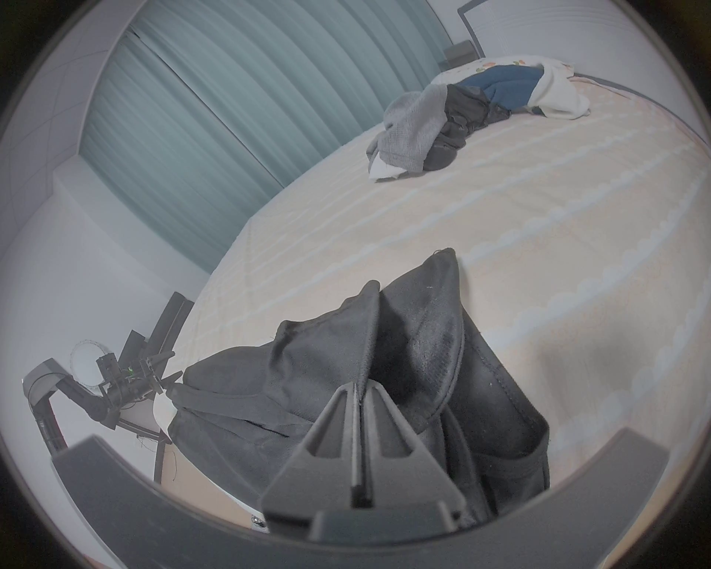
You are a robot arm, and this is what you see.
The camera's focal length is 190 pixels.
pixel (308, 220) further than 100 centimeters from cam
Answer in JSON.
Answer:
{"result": false}
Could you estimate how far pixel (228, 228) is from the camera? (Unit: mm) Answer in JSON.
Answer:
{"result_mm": 1710}
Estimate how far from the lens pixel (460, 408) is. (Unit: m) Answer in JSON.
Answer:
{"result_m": 0.095}
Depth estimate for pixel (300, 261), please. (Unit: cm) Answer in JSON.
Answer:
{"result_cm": 34.2}
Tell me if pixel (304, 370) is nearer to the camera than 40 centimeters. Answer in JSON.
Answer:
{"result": true}
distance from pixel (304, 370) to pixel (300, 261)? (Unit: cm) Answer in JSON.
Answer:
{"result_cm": 22.3}
